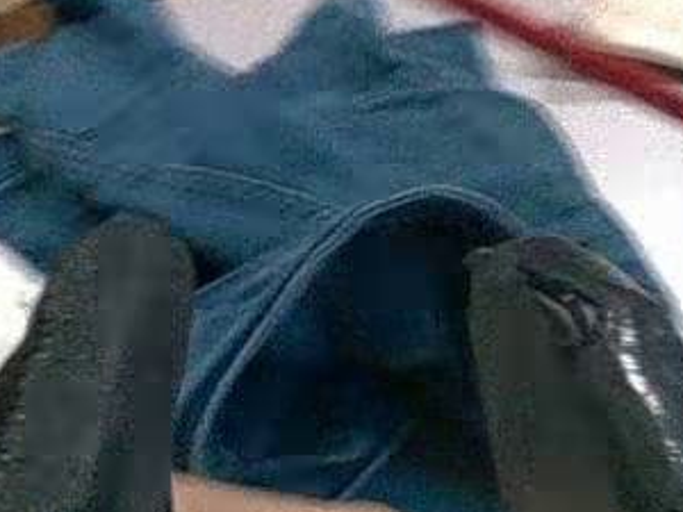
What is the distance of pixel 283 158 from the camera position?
0.325 meters

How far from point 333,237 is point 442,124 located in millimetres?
208

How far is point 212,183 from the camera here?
297mm

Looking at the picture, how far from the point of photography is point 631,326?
0.076 m

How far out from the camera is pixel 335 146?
0.367 m

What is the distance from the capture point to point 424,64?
0.442 meters

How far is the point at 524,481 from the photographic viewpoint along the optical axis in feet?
0.289

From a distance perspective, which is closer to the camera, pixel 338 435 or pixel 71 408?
pixel 71 408

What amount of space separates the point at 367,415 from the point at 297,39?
0.949ft

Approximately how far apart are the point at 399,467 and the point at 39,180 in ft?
0.607

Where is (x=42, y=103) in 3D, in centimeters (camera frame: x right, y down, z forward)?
(-12.3, -6.2, 36.9)

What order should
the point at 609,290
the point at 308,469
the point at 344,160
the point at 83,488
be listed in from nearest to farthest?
the point at 83,488
the point at 609,290
the point at 308,469
the point at 344,160

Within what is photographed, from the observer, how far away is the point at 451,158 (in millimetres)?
390

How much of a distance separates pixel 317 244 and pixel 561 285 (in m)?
0.131

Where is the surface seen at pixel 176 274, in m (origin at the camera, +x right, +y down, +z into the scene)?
(-0.016, 0.002, 0.092)

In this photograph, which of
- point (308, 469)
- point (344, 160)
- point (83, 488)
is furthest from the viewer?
point (344, 160)

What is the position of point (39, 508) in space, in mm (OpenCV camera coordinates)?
(-19, 16, 58)

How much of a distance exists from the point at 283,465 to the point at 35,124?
18.9cm

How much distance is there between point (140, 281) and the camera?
0.081 meters

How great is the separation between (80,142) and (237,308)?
152mm

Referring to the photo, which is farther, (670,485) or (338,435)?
(338,435)

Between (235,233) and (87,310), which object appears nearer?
(87,310)

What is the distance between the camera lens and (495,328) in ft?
0.309
